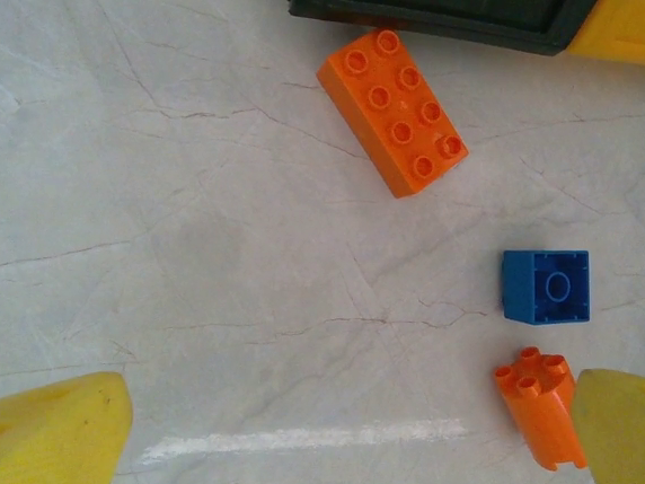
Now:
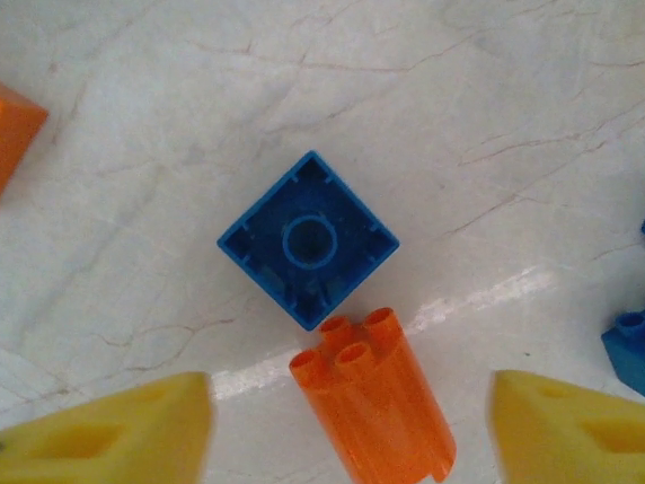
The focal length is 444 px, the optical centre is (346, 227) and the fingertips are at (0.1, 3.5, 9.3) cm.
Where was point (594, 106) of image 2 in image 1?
out of view
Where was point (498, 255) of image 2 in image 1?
[619, 333]
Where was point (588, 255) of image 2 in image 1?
out of view
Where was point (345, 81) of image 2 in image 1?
[577, 208]
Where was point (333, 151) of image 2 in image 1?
[563, 241]
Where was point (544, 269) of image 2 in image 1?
[638, 352]
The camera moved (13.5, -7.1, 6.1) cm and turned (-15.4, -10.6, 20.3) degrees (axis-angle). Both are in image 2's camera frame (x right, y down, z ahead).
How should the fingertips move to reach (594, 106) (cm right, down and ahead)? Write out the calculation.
In image 1: out of view, so can't triangulate
Depth ≈ 13.6 cm
Right of the camera = (x − centre x) × depth ÷ focal length = (594 − 346) × 13.6 ÷ 444 = 7.6 cm
Down from the camera = (y − centre y) × depth ÷ focal length = (106 − 227) × 13.6 ÷ 444 = -3.7 cm
From the fingertips = (right, down, depth) − fingertips = (7.6, -3.7, 13.6) − (0.1, 3.5, 9.3) = (7.5, -7.2, 4.3) cm
Between the fingers? no
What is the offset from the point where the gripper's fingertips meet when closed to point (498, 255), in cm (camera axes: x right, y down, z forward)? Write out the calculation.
In image 1: (619, 333)
Lens distortion: small
Without the rotation = (619, 333) rotated by (15.4, 10.6, -20.3) degrees = (750, 88)
Disparity in x = 750 − 498 = 252 px
Pixels from centre = 750 − 346 = 404 px
Depth = (focal length × move right − pixels from centre × move ahead) ÷ disparity = (444 × 13.5 − 404 × 6.1) ÷ 252 = (5994 − 2464.4) ÷ 252 = 3529.6 ÷ 252 = 14.0 cm
Right of the camera = (x − centre x) × depth ÷ focal length = (498 − 346) × 14.0 ÷ 444 = 4.8 cm
Down from the camera = (y − centre y) × depth ÷ focal length = (255 − 227) × 14.0 ÷ 444 = 0.9 cm
From the fingertips = (right, down, depth) − fingertips = (4.8, 0.9, 14.0) − (0.1, 3.5, 9.3) = (4.7, -2.6, 4.7) cm
Between the fingers? no
